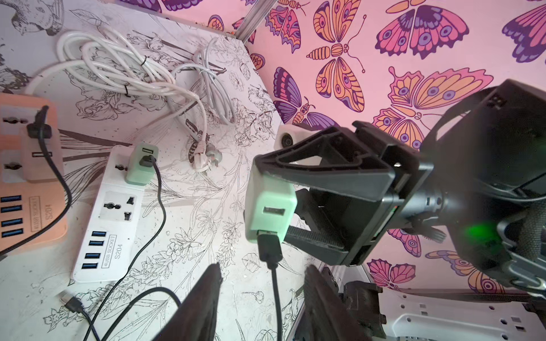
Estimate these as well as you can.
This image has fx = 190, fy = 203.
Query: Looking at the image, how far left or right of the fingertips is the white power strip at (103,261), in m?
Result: left: 0.181
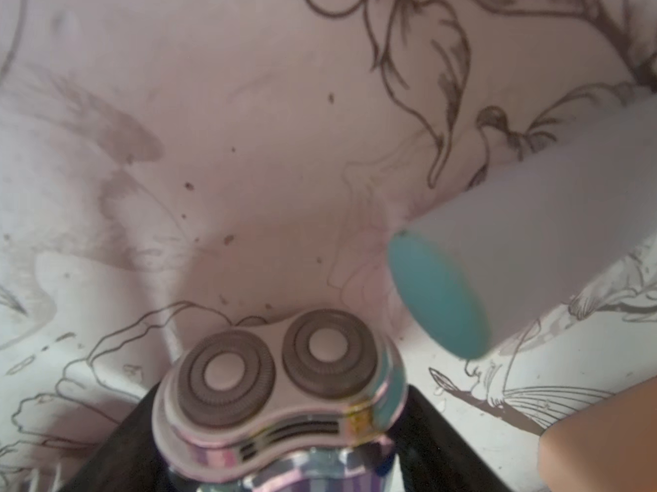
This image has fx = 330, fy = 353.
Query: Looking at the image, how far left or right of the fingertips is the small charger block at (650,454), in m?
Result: right: 0.144
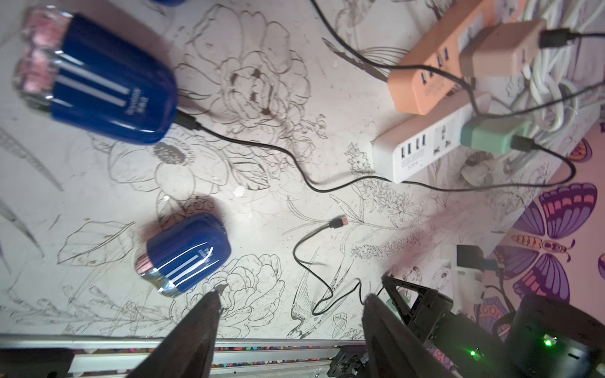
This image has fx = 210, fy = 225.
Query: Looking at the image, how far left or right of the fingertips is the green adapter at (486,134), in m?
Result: right: 0.219
